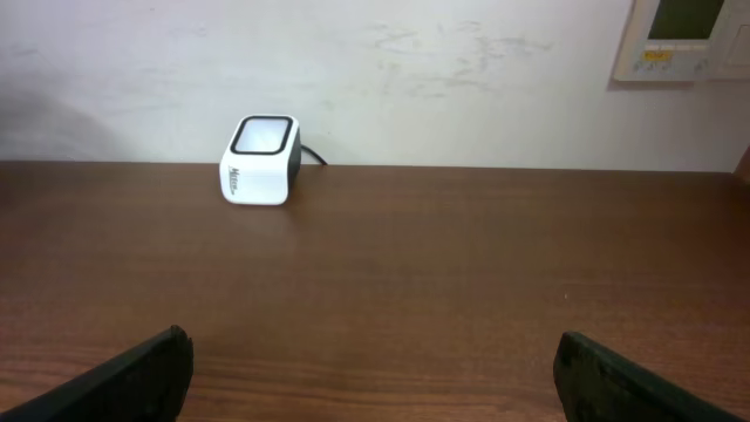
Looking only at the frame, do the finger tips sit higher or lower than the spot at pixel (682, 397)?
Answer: The finger tips are higher in the frame.
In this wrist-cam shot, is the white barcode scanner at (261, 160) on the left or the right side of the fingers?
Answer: Looks like left.
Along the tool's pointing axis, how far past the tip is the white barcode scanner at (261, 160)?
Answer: About 39.9 cm.
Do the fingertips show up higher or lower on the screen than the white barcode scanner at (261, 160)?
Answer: In the picture, the fingertips appear lower than the white barcode scanner at (261, 160).
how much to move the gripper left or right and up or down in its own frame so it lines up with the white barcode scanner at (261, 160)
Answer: You'd move 14.4 cm left and 7.3 cm down.
